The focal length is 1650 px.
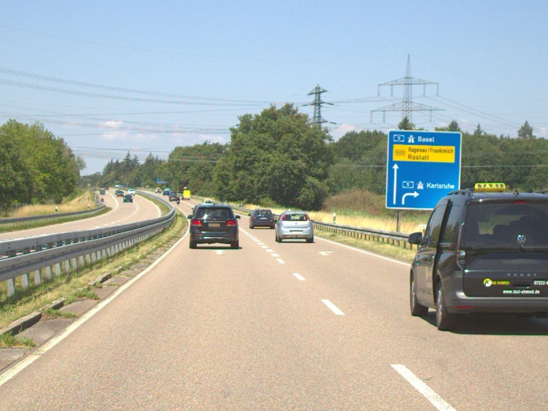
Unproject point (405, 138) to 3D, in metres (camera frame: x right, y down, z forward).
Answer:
(5.93, -3.00, 74.66)

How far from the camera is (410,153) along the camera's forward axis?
245 ft

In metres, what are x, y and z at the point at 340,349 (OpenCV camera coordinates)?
(0.71, 1.53, 17.58)

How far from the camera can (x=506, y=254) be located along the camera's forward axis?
774 inches

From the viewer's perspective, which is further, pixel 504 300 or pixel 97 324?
pixel 97 324

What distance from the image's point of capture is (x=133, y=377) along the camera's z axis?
14.5 metres

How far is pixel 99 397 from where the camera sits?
13027 mm

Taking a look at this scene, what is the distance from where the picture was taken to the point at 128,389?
13.5 metres

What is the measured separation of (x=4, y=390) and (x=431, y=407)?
3.49 m

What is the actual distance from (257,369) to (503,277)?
5.21 m

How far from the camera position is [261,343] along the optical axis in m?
18.3

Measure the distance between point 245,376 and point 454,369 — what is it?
2.15m

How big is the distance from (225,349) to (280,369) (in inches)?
88.5

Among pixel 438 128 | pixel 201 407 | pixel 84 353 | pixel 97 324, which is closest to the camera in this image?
pixel 201 407

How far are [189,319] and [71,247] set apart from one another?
10982 millimetres

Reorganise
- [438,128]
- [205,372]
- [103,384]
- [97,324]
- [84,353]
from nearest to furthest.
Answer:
[103,384]
[205,372]
[84,353]
[97,324]
[438,128]

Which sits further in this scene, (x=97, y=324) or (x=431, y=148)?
(x=431, y=148)

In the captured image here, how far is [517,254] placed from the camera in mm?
19670

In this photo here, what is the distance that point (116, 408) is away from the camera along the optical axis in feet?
40.2

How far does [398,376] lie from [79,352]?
3660mm

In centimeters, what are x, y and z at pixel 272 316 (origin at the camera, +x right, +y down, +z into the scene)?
(-2, 150, 2240)

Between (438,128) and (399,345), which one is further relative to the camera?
(438,128)

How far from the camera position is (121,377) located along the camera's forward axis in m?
14.4
